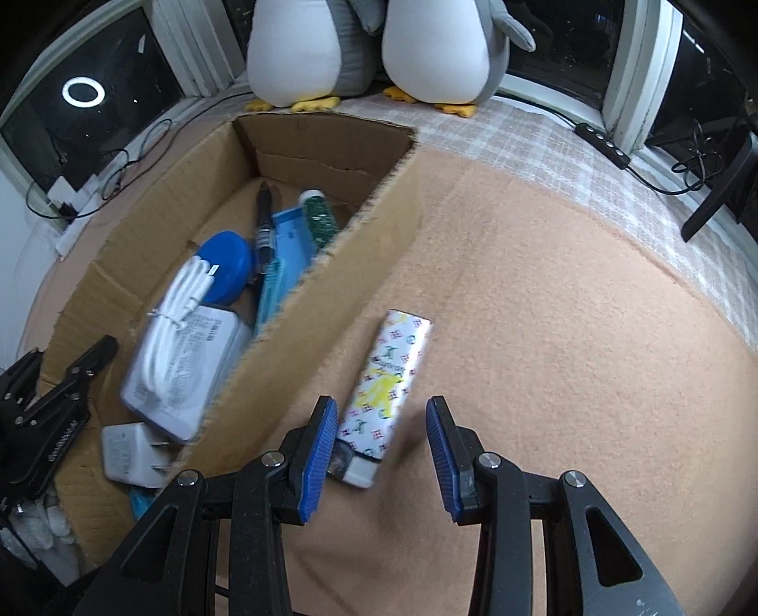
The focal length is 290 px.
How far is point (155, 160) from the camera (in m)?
0.297
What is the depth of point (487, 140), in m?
0.206
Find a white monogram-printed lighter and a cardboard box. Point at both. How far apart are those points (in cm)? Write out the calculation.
White monogram-printed lighter: pixel (372, 413), depth ≈ 12.2 cm
Cardboard box: pixel (359, 161), depth ≈ 14.5 cm
Difference in the image plane ≈ 13.1 cm
Depth difference = 14.5 − 12.2 = 2.3 cm
Distance = √(difference in the image plane² + depth difference²) = √(13.1² + 2.3²) = 13.3 cm
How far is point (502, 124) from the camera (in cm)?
21.7
